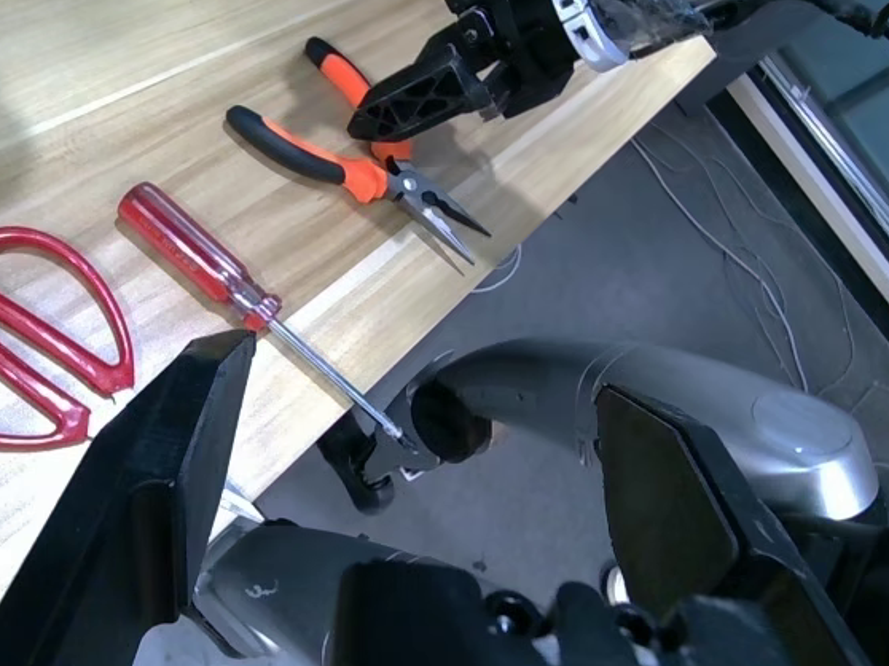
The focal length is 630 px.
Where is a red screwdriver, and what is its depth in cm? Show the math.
Location: (147, 209)
Opposite edges: (127, 192), (407, 438)
Size in pixels = √((407 - 127)² + (438 - 192)²) = 373 px
Physical size ≈ 17.1 cm
Depth = focal length × physical size / size in pixels = 630 × 17.1 / 373 = 28.9 cm
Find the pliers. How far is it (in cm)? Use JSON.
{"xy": [391, 179], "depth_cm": 34.7}
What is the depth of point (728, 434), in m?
0.390
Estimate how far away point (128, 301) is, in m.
0.283
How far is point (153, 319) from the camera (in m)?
0.285
